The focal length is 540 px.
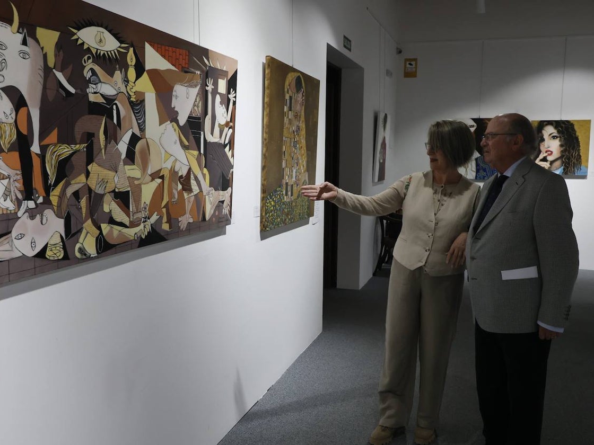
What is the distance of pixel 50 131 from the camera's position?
5.57ft

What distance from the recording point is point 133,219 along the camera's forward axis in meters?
2.14

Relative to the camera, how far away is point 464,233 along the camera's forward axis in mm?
2756

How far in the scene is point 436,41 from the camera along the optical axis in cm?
871

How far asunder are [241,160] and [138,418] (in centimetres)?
152

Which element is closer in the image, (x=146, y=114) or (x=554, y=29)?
(x=146, y=114)

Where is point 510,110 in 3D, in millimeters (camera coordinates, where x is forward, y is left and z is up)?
(8526, -3403, 1788)

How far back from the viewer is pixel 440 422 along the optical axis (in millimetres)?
3367

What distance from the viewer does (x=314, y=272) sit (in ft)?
15.4

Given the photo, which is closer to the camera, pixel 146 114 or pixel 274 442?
pixel 146 114

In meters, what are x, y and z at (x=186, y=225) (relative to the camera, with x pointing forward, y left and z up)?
(2.52, 0.52, -0.01)

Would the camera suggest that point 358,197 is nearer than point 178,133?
No

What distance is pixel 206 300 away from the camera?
279cm

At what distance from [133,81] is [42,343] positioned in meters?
1.01

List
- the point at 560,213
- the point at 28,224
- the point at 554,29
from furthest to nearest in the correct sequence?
the point at 554,29 → the point at 560,213 → the point at 28,224

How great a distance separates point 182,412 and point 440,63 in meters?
7.63

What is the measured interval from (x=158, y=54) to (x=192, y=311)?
1223 millimetres

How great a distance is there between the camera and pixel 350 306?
6.07 metres

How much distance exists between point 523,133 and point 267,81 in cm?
159

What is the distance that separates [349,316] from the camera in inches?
223

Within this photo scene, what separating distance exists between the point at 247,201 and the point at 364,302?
11.1 feet

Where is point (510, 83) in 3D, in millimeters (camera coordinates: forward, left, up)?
(8448, -3372, 2190)

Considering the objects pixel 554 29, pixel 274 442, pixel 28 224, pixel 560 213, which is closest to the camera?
pixel 28 224
